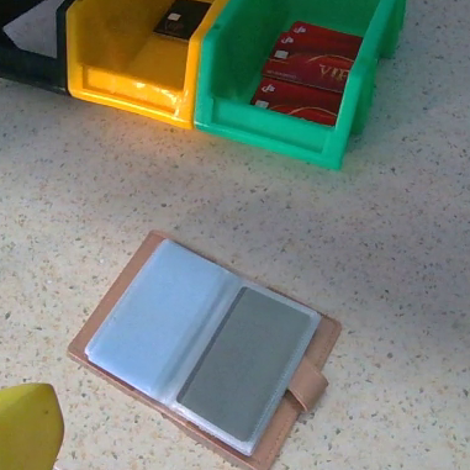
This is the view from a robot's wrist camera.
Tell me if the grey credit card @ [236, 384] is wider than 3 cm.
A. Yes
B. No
A
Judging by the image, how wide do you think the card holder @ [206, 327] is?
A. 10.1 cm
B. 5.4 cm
A
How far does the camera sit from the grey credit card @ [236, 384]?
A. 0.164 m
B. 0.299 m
B
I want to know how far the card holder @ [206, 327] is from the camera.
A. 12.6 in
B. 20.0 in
A
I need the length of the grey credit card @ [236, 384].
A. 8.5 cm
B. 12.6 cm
A
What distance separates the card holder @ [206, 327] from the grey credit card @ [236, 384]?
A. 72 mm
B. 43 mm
B
